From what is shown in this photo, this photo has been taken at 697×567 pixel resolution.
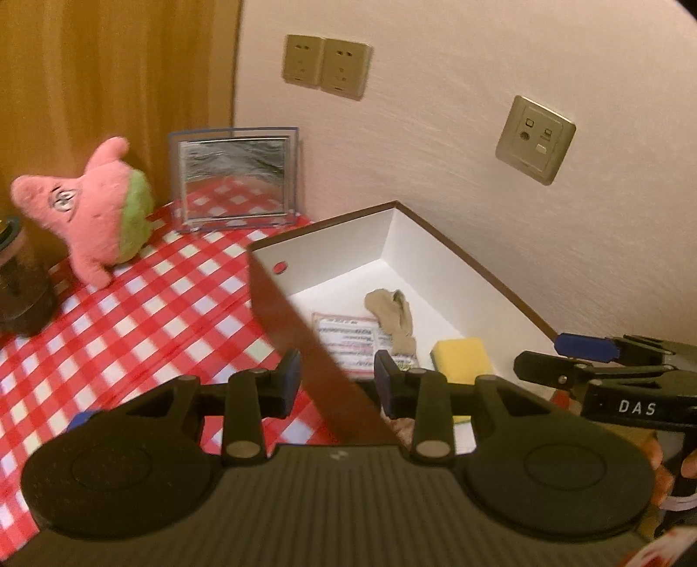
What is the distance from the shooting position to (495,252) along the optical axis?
42.7cm

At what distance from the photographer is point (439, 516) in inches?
1.62

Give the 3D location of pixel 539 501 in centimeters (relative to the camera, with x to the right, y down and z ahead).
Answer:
(3.5, 4.0, 3.9)

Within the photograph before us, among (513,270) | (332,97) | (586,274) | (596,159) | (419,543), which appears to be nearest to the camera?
(419,543)

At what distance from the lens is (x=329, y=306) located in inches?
17.97

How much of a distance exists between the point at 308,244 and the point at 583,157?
36.9 cm

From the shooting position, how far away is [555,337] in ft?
1.058

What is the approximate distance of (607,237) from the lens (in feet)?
1.003

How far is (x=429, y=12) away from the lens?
0.303 m

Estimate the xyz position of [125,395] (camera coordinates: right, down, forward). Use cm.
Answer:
(-25.3, 13.9, 30.3)

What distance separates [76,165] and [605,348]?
69.8cm

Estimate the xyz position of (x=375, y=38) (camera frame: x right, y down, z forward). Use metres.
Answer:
(0.050, -0.337, 0.365)

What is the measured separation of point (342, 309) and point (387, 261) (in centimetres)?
13.3

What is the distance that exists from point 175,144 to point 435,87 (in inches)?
15.86

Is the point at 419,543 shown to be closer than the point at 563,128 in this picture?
Yes

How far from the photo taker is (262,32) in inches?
17.98

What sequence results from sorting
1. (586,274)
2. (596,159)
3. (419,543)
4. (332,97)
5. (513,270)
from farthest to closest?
1. (332,97)
2. (513,270)
3. (586,274)
4. (596,159)
5. (419,543)

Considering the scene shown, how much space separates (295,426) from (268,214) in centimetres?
36.1

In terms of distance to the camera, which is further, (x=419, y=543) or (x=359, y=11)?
(x=359, y=11)

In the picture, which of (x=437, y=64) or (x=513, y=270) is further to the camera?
(x=513, y=270)

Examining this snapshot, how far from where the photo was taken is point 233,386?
0.089 m

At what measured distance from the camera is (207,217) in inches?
20.43

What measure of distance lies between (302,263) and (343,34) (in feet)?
1.153
